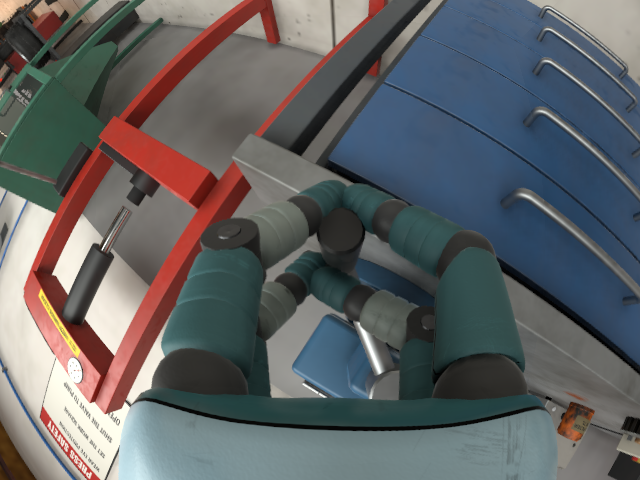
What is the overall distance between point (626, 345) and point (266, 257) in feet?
1.50

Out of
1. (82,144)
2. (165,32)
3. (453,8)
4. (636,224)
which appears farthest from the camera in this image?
(165,32)

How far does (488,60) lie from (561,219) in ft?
0.89

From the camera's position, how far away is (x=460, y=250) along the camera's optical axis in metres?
0.07

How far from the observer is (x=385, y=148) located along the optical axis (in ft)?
0.94

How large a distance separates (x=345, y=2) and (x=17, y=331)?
2442 mm

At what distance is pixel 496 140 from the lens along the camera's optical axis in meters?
0.28

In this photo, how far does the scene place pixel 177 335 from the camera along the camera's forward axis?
4.8cm

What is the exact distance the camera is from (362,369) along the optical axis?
16.3 centimetres

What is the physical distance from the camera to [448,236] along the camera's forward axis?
0.251ft

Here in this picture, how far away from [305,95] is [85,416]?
1.56 m

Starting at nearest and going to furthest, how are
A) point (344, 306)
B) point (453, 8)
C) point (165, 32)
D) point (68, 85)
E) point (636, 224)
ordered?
point (344, 306) < point (636, 224) < point (453, 8) < point (68, 85) < point (165, 32)

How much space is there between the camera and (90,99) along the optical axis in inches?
38.12

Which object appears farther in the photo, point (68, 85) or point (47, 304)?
point (68, 85)

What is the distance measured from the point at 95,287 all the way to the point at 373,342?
887 millimetres

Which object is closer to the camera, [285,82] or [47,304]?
[47,304]

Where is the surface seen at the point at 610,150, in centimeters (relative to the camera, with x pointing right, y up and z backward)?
(46.2, 14.2, -27.0)

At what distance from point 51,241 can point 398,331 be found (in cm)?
113.9

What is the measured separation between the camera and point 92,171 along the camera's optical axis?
752mm

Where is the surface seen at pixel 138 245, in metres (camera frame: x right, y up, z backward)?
(-0.748, -0.023, -1.018)

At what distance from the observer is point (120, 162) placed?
720 millimetres

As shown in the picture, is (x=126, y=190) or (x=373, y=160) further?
(x=126, y=190)

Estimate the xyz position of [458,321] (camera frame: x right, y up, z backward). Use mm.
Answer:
(28, -16, -51)
